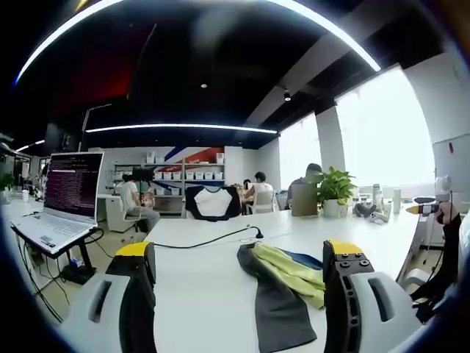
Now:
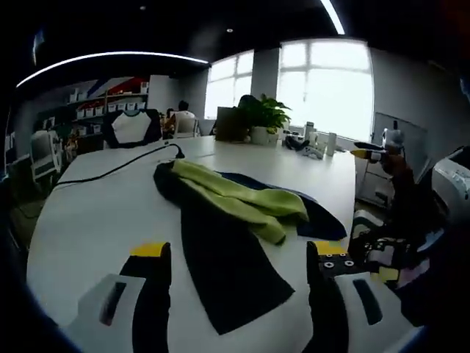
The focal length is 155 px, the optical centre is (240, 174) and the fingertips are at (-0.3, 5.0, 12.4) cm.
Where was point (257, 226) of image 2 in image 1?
[308, 297]
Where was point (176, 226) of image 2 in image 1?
[253, 293]
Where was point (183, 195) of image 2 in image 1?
[260, 273]
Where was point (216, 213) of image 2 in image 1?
[282, 287]
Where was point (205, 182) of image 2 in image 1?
[278, 263]
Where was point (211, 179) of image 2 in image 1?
[283, 261]
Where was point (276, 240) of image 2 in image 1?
[319, 306]
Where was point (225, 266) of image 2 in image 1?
[279, 319]
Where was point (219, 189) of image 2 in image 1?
[288, 269]
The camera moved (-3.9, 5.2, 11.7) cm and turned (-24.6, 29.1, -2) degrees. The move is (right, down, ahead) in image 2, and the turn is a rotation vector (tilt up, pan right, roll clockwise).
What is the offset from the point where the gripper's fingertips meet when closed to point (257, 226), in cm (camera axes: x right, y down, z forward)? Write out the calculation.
Same point in image 1: (308, 297)
Lens distortion: too large to triangulate
Estimated depth ≈ 21.9 cm
Right of the camera ≈ 2.5 cm
Down from the camera ≈ 7.7 cm
From the fingertips = (right, down, depth) − fingertips = (2.5, 7.7, 21.9) − (-0.3, 5.0, 12.4) = (2.8, 2.7, 9.5) cm
Would closing now pinch that exact spot? no
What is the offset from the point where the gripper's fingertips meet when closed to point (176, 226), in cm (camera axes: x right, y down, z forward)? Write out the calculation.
Same point in image 1: (253, 293)
Lens distortion: too large to triangulate
Estimated depth ≈ 21.6 cm
Right of the camera ≈ -9.9 cm
Down from the camera ≈ 8.0 cm
From the fingertips = (right, down, depth) − fingertips = (-9.9, 8.0, 21.6) − (-0.3, 5.0, 12.4) = (-9.6, 3.0, 9.2) cm
Would closing now pinch that exact spot? no
